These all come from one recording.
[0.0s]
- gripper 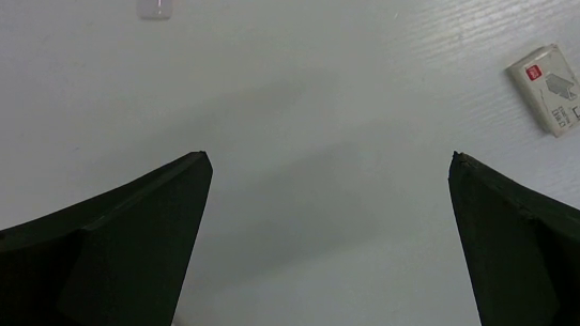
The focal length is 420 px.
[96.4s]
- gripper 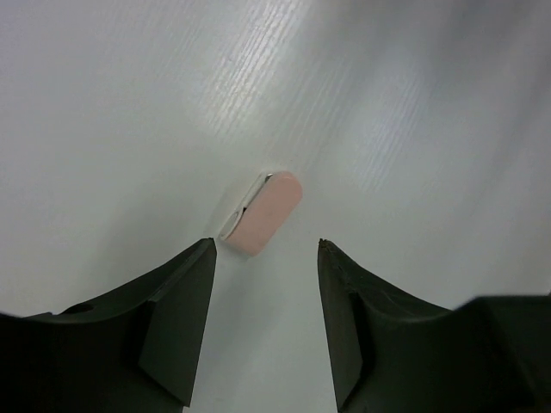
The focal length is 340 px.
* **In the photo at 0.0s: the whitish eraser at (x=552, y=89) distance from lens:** 0.27 meters
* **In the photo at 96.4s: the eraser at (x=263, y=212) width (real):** 0.03 meters
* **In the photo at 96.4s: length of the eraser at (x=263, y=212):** 0.07 meters
